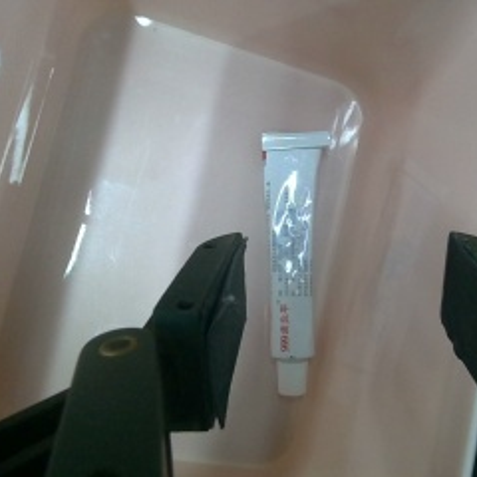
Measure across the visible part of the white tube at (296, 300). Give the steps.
Actual size ≈ 12.9 cm
Edge pixels: (296, 134), (296, 394)
Size in pixels = 394 − 134 = 260 px
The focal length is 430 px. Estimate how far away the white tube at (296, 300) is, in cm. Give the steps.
Depth = focal length × actual size ÷ size in pixels = 430 × 12.9 ÷ 260 = 21.3 cm
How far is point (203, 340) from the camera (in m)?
0.072
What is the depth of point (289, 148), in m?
0.217
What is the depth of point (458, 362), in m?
0.115
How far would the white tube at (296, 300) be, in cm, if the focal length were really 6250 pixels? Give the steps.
Depth = focal length × actual size ÷ size in pixels = 6250 × 12.9 ÷ 260 = 310.1 cm
